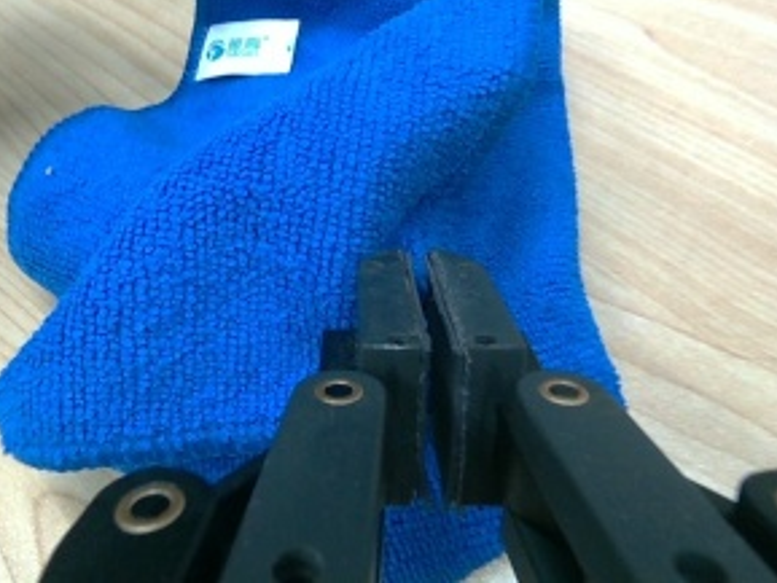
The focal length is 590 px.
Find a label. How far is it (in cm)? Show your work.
Pixel: (248, 49)
Opposite edges: (201, 51), (294, 45)
Size in pixels = sqrt((294 - 201)^2 + (51 - 45)^2) = 93 px
Physical size: about 3.3 cm
Depth = focal length * physical size / size in pixels = 590 * 3.3 / 93 = 20.9 cm
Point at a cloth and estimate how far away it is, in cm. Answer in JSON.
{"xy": [307, 221], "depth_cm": 11.2}
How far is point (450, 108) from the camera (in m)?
0.124
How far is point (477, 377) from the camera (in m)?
0.075
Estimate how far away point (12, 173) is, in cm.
20.1
